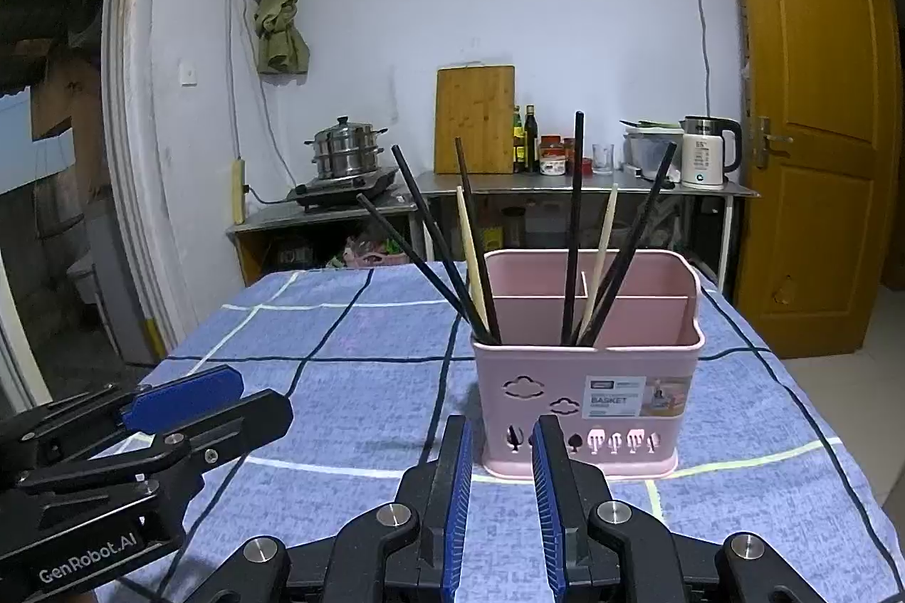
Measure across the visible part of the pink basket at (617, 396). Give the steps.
Actual size: about 13.6 cm
Edges: (476, 364), (696, 364)
Apparent size = 696 - 476 = 220 px
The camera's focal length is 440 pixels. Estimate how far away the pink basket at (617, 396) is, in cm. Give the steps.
Depth = focal length * actual size / apparent size = 440 * 13.6 / 220 = 27.2 cm
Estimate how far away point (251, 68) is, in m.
1.333
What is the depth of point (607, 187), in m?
1.272
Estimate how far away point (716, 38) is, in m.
1.357
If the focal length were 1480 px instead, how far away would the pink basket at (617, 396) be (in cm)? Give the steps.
Depth = focal length * actual size / apparent size = 1480 * 13.6 / 220 = 91.5 cm
